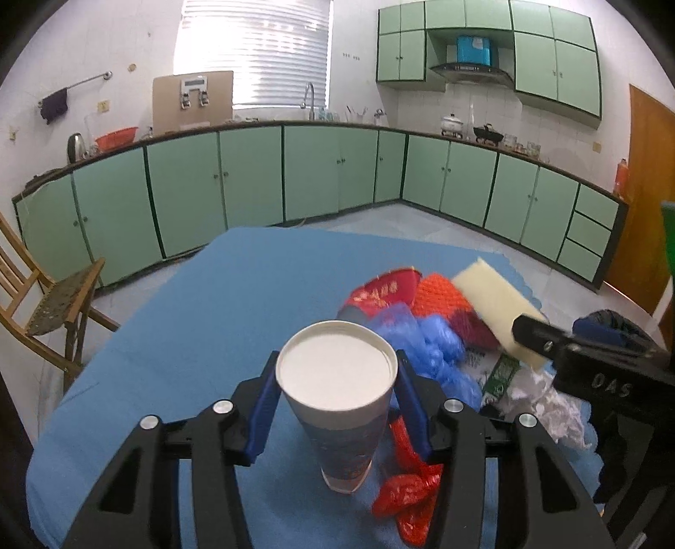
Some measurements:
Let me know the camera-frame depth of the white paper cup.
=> about 9.0 centimeters
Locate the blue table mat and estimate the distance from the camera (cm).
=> (218,296), 31.0 centimeters
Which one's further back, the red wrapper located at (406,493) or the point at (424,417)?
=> the red wrapper located at (406,493)
